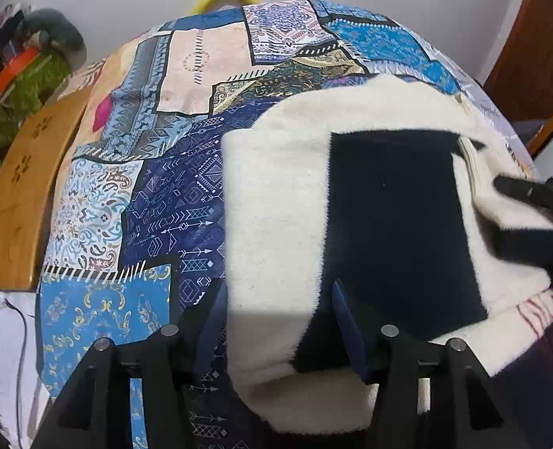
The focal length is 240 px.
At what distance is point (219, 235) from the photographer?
0.157 metres

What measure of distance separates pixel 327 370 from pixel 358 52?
0.418m

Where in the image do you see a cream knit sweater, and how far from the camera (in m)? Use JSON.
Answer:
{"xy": [279, 189], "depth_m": 0.148}

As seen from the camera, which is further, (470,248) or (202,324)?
(470,248)

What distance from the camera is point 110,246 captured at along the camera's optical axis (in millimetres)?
193

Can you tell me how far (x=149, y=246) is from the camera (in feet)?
0.558

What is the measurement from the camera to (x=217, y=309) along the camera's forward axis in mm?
99

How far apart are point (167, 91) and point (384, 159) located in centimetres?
34.4

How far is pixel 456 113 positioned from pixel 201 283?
0.293 metres

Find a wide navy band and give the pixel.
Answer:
(393, 221)

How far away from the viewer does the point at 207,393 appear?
0.110 m

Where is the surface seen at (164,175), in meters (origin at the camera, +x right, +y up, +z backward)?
(-0.107, 0.046, -0.210)

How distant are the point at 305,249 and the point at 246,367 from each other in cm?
7.0

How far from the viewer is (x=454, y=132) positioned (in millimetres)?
177

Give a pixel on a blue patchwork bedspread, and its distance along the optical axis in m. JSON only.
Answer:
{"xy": [153, 189], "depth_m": 0.205}

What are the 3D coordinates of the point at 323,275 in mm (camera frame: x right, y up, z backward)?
(25, -27, -127)

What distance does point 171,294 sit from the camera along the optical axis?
0.143 meters

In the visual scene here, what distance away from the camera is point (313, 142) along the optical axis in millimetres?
164

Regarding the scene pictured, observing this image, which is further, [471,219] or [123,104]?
[123,104]

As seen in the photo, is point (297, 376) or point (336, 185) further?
point (336, 185)
